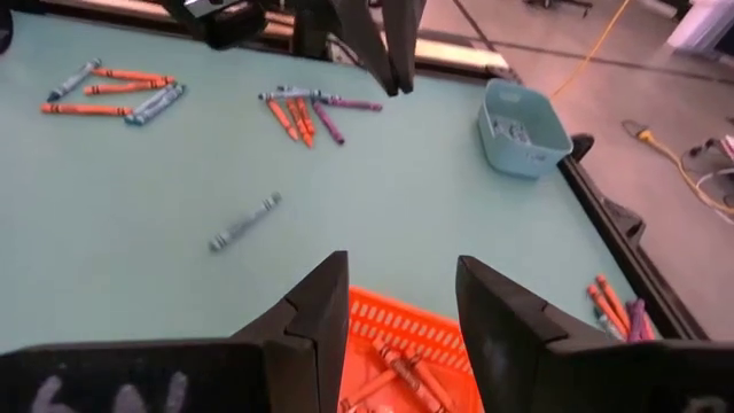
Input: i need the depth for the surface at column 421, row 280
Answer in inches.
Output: 14.3 in
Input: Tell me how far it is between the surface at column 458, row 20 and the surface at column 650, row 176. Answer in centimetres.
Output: 200.1 cm
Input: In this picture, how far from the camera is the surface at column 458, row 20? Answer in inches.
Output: 128.2 in
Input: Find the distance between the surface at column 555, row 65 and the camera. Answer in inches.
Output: 120.7 in
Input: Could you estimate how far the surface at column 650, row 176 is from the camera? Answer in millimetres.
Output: 2255 mm
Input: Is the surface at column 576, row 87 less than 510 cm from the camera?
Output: yes
